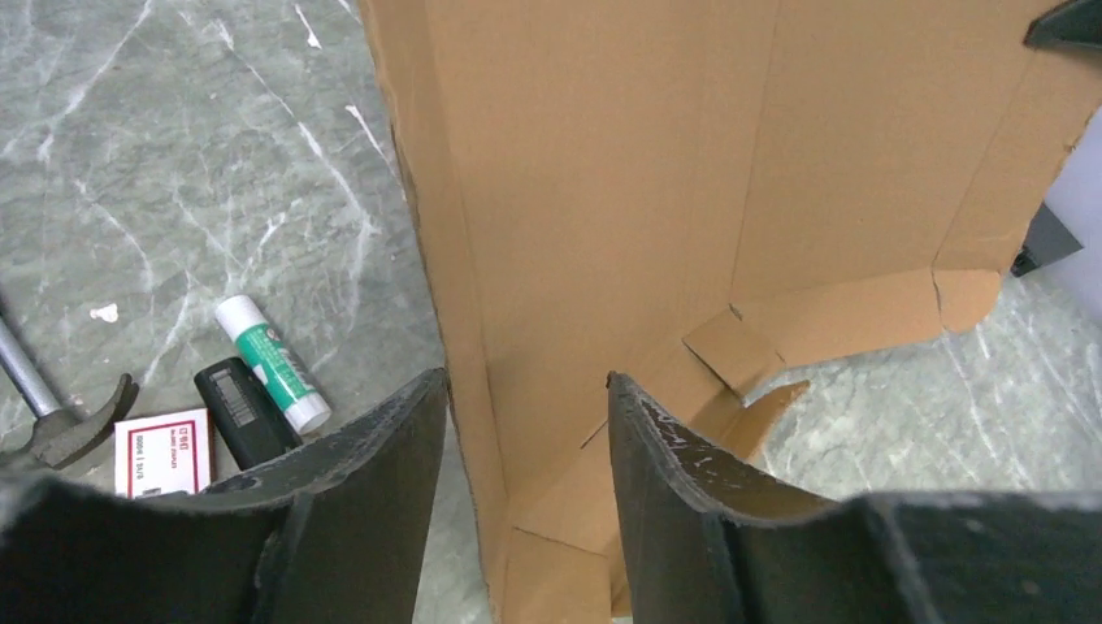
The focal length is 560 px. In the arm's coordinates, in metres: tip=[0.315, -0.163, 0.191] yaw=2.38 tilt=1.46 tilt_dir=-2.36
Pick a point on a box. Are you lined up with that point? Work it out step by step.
Box: at (163, 442)
Where the gripper would land if lowered vertically: (439, 520)
Gap right in the image ≈ -0.133 m
Gap up in the image ≈ 0.021 m
Image right, in the arm's axes = (cos(yaw), sin(yaw)) = (cos(2.38), sin(2.38)) = (-0.724, 0.690)
Image up, in the arm's axes = (-sin(yaw), cos(yaw)) = (-0.690, -0.724)
Move = gap right · image right + gap up · image up = -0.133 · (-0.724, 0.690) + 0.021 · (-0.690, -0.724) = (0.082, -0.107) m
Target = tip + move = (0.315, -0.163) + (0.082, -0.107) = (0.397, -0.270) m
Distance to move = √(0.082² + (-0.107)²) = 0.135 m
Lined up (within 0.02 m)? 0.135 ≥ 0.02, so no
